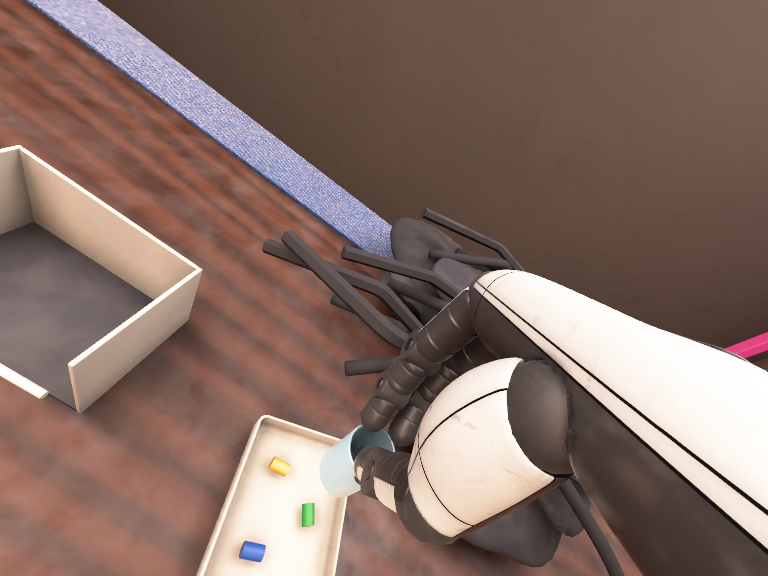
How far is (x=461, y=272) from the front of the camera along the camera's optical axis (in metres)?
0.527

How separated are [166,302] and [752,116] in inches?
68.43

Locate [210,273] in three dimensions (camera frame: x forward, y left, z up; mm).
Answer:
(425, 223, 19)

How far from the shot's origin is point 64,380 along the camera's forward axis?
0.284 meters

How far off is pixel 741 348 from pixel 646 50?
3.891ft

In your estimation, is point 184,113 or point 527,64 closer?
point 184,113

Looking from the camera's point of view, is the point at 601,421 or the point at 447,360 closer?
the point at 601,421

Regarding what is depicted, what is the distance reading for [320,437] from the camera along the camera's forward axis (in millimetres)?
360

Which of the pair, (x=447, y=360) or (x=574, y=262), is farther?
(x=574, y=262)

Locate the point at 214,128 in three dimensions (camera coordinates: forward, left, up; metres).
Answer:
(0.585, 0.300, 0.282)

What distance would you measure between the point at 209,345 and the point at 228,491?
0.150 meters

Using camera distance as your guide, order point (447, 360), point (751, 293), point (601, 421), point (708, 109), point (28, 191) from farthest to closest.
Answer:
point (751, 293), point (708, 109), point (28, 191), point (447, 360), point (601, 421)

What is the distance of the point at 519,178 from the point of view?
143.0 cm

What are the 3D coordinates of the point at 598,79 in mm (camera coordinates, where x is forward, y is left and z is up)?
(1167, -756, 735)

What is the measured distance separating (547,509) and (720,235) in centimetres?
156.5

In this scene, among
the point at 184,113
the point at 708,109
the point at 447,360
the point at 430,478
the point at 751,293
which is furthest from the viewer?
the point at 751,293

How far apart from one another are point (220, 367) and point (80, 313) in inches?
5.38

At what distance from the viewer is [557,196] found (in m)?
1.427

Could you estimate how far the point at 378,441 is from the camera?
245 mm

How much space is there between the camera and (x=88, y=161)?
42.5 centimetres

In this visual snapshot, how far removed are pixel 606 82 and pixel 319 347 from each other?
1.384 metres

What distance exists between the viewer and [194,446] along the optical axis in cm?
31.1

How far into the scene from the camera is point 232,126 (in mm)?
617
